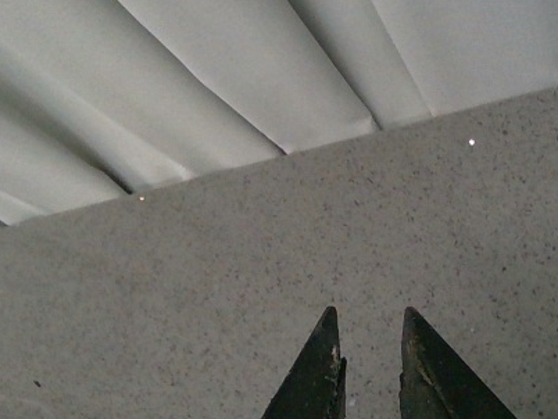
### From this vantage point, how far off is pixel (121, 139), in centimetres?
47.7 cm from the camera.

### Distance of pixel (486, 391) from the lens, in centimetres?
I'd say 7.5 cm.

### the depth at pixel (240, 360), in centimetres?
Approximately 38.4 cm.

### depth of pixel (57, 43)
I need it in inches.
14.0 in from the camera.

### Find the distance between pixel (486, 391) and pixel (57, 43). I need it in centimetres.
It's about 35.3 cm.

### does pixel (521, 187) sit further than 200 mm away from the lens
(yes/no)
yes

